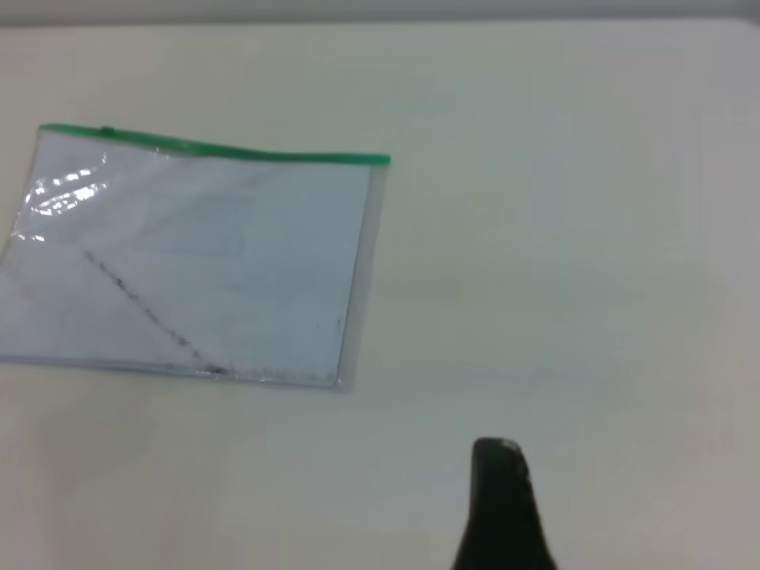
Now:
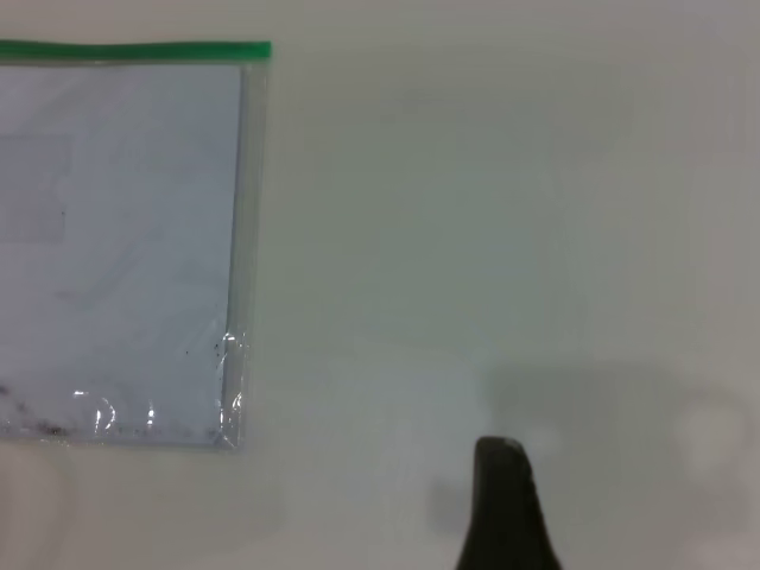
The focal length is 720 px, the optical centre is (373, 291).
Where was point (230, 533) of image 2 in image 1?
[337, 446]
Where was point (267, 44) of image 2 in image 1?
[388, 156]
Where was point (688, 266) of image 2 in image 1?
[673, 293]
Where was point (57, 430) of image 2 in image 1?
[220, 370]
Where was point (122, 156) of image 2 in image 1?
[286, 210]
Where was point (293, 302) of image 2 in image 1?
[394, 300]
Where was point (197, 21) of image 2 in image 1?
[344, 141]
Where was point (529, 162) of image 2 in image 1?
[561, 227]
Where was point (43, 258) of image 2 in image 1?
[225, 265]
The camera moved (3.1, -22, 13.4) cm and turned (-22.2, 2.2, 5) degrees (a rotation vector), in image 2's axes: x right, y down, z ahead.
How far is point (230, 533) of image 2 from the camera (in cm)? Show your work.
Same point in image 1: (337, 446)
Lens distortion: small
Without the rotation = (337, 446) rotated by (22.2, -2.2, -5) degrees = (311, 168)
Disparity in y = 168 - 533 = -365 px
Pixels from centre = 168 - 291 = -123 px
Depth = (focal length · move down - pixels from centre · move ahead) / disparity = (720 · (-22) - (-123) · 13.4) / (-365) = (-15840 - (-1648.2)) / (-365) = -14191.8 / (-365) = 38.9 cm
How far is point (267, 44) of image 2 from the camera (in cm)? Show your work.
Same point in image 1: (388, 156)
Lens distortion: small
Without the rotation = (388, 156) rotated by (22.2, -2.2, -5) degrees = (333, -173)
Disparity in y = -173 - 44 = -217 px
Pixels from centre = -173 - 291 = -464 px
Depth = (focal length · move down - pixels from centre · move ahead) / disparity = (720 · (-22) - (-464) · 13.4) / (-217) = (-15840 - (-6217.6)) / (-217) = -9622.4 / (-217) = 44.3 cm
